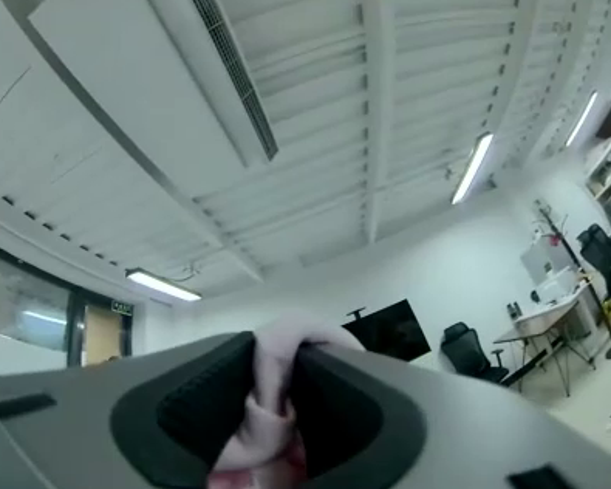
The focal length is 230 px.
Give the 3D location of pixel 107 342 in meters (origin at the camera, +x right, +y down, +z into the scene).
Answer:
(-2.604, 1.444, 2.445)

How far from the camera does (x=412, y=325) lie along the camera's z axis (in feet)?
9.163

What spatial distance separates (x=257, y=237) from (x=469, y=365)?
324.7 cm

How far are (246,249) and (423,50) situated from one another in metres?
2.936

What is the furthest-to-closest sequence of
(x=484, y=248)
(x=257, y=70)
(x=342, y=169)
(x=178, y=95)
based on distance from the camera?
(x=484, y=248), (x=342, y=169), (x=257, y=70), (x=178, y=95)

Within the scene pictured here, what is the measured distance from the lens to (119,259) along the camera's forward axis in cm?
245.7

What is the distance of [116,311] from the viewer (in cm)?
274.2

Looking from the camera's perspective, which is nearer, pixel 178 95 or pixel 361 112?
pixel 178 95

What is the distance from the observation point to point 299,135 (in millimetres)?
1808

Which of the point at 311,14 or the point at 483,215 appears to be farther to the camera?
the point at 483,215

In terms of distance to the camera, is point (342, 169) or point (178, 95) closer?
point (178, 95)

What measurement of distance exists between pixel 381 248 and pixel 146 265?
3.487 meters

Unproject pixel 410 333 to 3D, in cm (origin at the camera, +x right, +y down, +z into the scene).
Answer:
(128.9, 109.7, 276.1)

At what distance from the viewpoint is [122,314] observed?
286.0 cm

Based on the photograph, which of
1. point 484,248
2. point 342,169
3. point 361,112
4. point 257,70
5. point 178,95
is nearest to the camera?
point 178,95

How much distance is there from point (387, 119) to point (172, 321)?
13.521 ft

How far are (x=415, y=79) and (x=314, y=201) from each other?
1.616 metres

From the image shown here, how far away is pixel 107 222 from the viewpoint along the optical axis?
187.3cm

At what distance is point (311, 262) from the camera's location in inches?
149.92

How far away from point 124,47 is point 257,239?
2.498 meters

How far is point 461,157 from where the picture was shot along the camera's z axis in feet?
9.182

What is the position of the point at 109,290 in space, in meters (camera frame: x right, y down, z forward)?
(-2.679, 0.728, 2.591)

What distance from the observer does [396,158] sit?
2.450 metres
